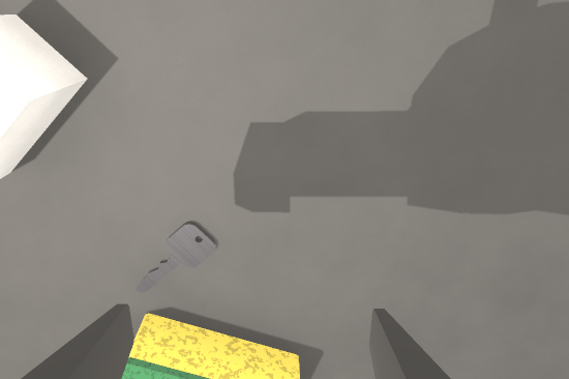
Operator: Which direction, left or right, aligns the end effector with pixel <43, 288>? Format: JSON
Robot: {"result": "left"}
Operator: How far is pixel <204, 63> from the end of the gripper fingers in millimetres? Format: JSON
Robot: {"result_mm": 116}
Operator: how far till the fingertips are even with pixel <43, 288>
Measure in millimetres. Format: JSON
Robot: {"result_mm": 86}
